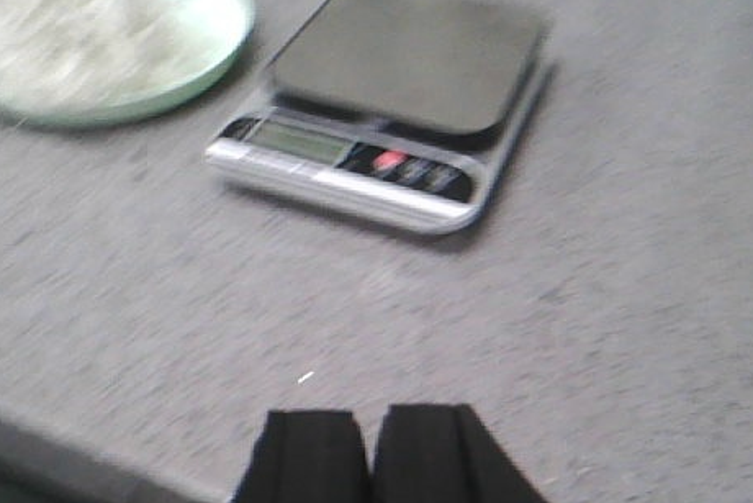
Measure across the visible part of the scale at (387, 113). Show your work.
Real span: about 14.3 cm
Opposite edges: (268, 66), (519, 134)
Span in pixels = sqrt((519 - 268)^2 + (134 - 66)^2) = 260 px
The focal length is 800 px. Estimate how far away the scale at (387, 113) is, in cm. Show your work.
Distance = focal length * real span / span in pixels = 800 * 14.3 / 260 = 44.0 cm
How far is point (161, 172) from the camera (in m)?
0.438
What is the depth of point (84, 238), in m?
0.399
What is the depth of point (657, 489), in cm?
30.4
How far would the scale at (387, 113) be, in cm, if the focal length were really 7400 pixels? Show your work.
Distance = focal length * real span / span in pixels = 7400 * 14.3 / 260 = 407.0 cm
